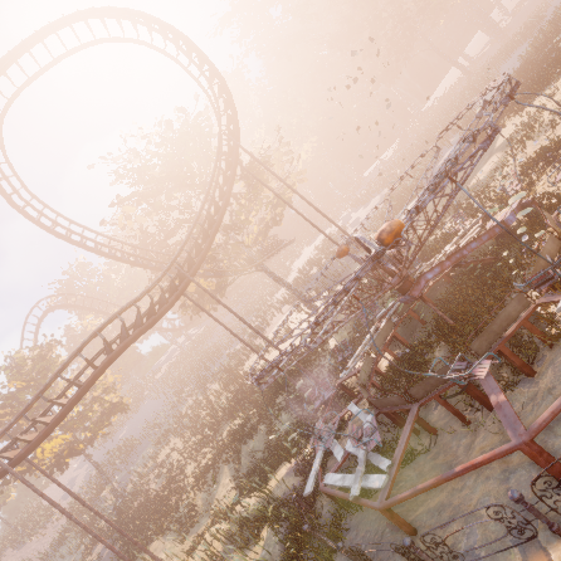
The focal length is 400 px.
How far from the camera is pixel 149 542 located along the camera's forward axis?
23265 millimetres

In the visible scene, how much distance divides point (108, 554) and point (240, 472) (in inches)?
572

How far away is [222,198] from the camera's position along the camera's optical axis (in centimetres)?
2275

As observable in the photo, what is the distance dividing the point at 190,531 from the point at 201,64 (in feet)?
85.7

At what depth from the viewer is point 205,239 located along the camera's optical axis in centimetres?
2168

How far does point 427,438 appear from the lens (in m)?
10.2

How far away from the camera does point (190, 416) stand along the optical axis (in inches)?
1473

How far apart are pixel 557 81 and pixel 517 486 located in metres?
21.2

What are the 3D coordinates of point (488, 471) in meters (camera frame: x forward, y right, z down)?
(7.24, 3.87, 3.57)

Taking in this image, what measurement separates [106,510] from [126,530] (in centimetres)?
1011

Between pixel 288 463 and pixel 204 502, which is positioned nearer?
pixel 288 463

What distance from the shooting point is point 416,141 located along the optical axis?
57134 mm

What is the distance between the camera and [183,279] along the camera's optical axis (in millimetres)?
20305

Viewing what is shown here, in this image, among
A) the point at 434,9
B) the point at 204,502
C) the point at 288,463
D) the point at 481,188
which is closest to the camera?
the point at 288,463

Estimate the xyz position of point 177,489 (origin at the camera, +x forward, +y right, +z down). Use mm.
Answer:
(26468, -7161, 14640)

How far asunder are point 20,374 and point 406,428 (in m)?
34.1

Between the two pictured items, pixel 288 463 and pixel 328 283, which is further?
pixel 328 283

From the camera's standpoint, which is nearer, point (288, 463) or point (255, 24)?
point (288, 463)

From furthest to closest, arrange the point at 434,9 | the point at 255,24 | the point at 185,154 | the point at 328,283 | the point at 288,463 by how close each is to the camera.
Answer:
1. the point at 255,24
2. the point at 434,9
3. the point at 328,283
4. the point at 185,154
5. the point at 288,463

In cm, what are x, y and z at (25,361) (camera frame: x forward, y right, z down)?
(3183, -2079, 674)

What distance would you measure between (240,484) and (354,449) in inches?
515

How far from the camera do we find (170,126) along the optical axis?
3103 centimetres

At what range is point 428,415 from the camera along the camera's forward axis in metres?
11.0
